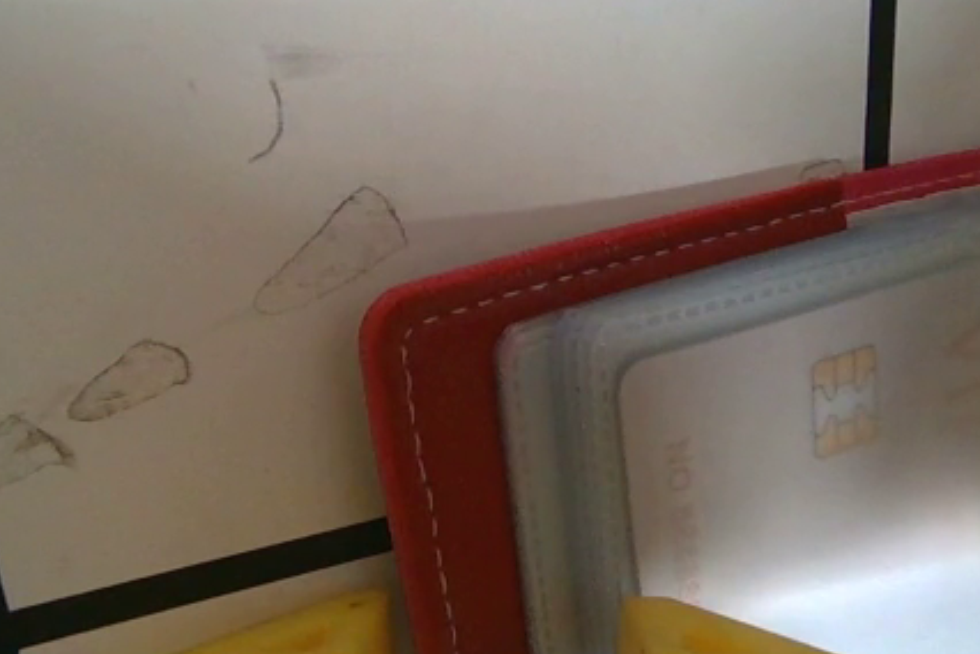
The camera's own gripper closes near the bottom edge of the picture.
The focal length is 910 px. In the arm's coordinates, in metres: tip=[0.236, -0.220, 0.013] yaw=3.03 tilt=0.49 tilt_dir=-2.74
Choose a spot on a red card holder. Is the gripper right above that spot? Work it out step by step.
Red card holder: pixel (429, 341)
Where the gripper would land: (506, 638)
Gap right in the image ≈ -0.009 m
Gap up in the image ≈ 0.033 m
Image right, in the arm's axes = (cos(yaw), sin(yaw)) = (cos(3.03), sin(3.03)) = (-0.994, 0.111)
Image up, in the arm's axes = (-sin(yaw), cos(yaw)) = (-0.111, -0.994)
Move = gap right × image right + gap up × image up = -0.009 × (-0.994, 0.111) + 0.033 × (-0.111, -0.994) = (0.005, -0.034) m
Goal = tip + move = (0.236, -0.220) + (0.005, -0.034) = (0.241, -0.254) m
Distance to move = √(0.005² + (-0.034)²) = 0.034 m
Lined up (within 0.02 m)? 0.034 ≥ 0.02, so no
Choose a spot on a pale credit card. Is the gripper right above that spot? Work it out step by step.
Pale credit card: pixel (827, 461)
Where the gripper would land: (506, 638)
Gap right in the image ≈ 0.034 m
Gap up in the image ≈ 0.016 m
Image right, in the arm's axes = (cos(yaw), sin(yaw)) = (cos(3.03), sin(3.03)) = (-0.994, 0.111)
Image up, in the arm's axes = (-sin(yaw), cos(yaw)) = (-0.111, -0.994)
Move = gap right × image right + gap up × image up = 0.034 × (-0.994, 0.111) + 0.016 × (-0.111, -0.994) = (-0.036, -0.012) m
Goal = tip + move = (0.236, -0.220) + (-0.036, -0.012) = (0.200, -0.232) m
Distance to move = √((-0.036)² + (-0.012)²) = 0.038 m
Lined up (within 0.02 m)? 0.038 ≥ 0.02, so no
